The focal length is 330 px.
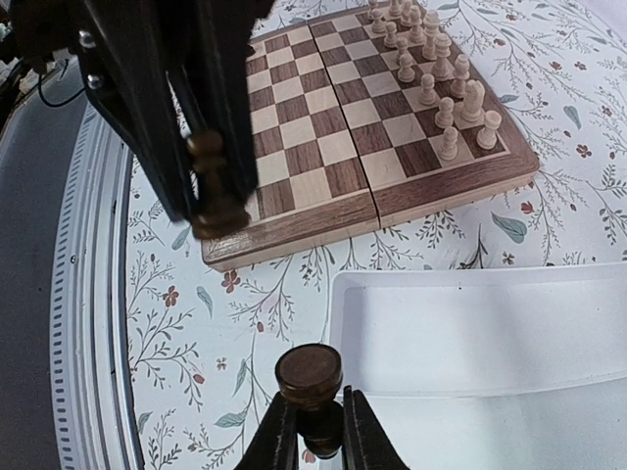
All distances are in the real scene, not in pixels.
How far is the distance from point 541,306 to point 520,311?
18mm

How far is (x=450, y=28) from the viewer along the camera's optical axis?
33.9 centimetres

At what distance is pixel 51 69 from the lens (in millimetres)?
649

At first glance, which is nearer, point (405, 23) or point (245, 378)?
point (245, 378)

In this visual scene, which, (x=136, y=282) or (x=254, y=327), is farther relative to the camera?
(x=136, y=282)

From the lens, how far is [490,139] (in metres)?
0.231

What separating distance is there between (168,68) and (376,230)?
210 millimetres

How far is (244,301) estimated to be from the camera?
0.263 metres

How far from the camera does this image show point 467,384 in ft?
0.651

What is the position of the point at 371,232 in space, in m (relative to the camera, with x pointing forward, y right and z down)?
(0.261, 0.045, 0.000)

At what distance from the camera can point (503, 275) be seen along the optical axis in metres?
0.221

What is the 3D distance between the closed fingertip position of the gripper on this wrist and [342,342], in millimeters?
143

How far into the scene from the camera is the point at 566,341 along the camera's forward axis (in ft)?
0.620

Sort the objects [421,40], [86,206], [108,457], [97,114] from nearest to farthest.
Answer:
[108,457] → [421,40] → [86,206] → [97,114]

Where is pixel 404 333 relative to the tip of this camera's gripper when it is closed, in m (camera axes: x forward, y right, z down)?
(0.131, 0.062, 0.019)

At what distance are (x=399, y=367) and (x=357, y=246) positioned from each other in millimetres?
98

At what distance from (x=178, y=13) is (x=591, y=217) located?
0.313 meters

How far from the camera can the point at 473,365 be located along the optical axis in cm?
20.3

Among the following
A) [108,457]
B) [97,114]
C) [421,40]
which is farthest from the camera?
[97,114]

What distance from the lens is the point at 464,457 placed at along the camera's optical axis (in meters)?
0.178

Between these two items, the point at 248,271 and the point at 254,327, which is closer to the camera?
the point at 254,327

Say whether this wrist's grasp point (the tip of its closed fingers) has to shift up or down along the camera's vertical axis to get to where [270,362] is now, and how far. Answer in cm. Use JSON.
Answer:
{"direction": "down", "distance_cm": 4.6}

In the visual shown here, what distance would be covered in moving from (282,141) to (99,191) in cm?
26.0

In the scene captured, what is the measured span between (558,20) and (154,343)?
24.81 inches

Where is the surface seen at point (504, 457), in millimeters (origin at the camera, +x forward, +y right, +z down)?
(170, 131, 157)

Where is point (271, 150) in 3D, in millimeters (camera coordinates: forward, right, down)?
(285, -38, -72)

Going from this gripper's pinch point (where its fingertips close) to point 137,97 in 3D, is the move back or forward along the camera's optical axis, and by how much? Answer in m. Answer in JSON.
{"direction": "back", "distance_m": 0.029}
